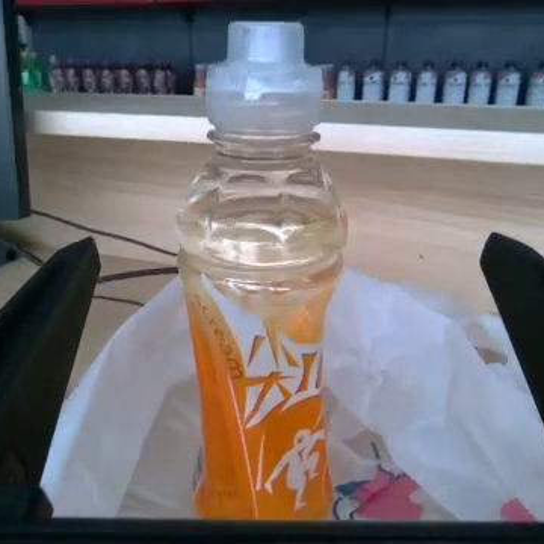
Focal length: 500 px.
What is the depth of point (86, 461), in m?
0.207
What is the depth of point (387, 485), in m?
0.280
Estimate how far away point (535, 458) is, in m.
0.243
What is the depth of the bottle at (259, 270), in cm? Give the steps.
Actual size ≈ 5.7 cm
Opposite edges: (180, 270), (340, 270)
Apparent size = 340 - 180 = 160 px
Distance = focal length × actual size / apparent size = 500 × 5.7 / 160 = 17.8 cm
